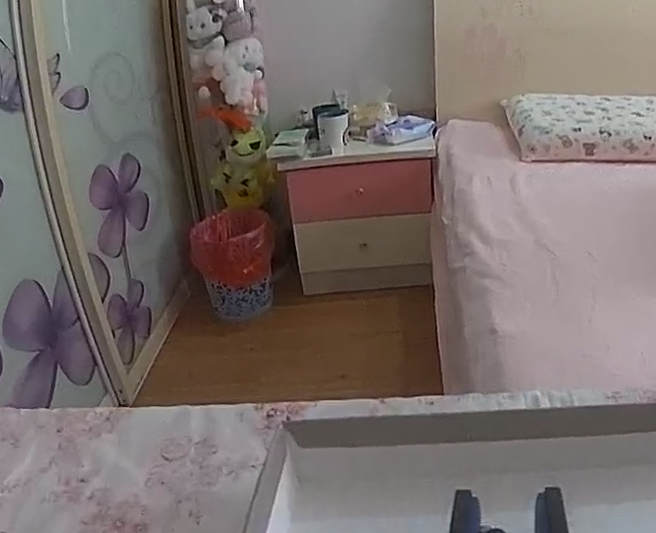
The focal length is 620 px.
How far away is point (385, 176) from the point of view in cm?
182.9

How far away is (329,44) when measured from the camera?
6.708ft

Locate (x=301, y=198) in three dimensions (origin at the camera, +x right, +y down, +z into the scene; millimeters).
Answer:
(-84, -205, 1894)

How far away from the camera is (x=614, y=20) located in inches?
70.63

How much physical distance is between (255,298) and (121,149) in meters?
0.625

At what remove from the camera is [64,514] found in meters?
0.272

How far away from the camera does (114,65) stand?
1.675 meters

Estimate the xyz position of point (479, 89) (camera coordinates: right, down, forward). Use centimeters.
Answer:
(46.8, -59.4, 195.0)

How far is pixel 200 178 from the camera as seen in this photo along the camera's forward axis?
7.308 feet

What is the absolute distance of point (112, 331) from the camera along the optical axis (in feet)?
5.325

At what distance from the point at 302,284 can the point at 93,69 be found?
0.961 m

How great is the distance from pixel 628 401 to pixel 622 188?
1302 mm

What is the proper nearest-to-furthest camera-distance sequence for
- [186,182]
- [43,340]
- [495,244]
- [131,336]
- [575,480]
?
[575,480]
[495,244]
[43,340]
[131,336]
[186,182]

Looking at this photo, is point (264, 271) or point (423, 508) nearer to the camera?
point (423, 508)

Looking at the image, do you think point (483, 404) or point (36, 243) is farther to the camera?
point (36, 243)

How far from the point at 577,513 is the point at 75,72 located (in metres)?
1.589

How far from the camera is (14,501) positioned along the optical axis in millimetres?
285

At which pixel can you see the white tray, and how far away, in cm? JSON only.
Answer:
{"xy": [309, 498], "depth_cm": 25.1}
